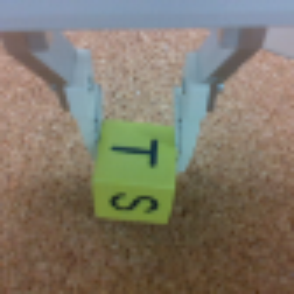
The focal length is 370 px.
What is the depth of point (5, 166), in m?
0.198
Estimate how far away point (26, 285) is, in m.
0.163
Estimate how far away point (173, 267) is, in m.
0.171
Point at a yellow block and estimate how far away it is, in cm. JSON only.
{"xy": [134, 180], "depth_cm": 16.4}
